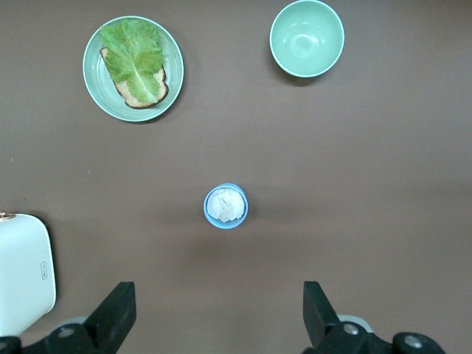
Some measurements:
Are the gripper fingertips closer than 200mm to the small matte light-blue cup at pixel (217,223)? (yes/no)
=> no
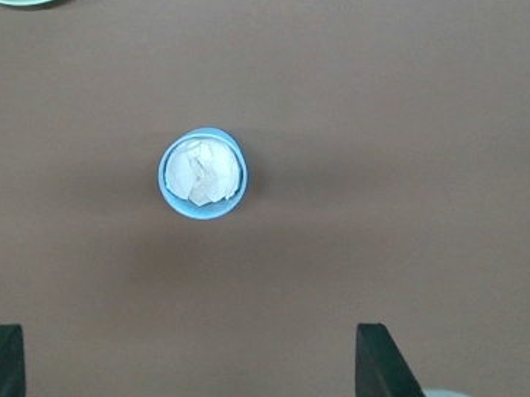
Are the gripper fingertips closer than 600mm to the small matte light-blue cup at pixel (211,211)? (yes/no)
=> yes
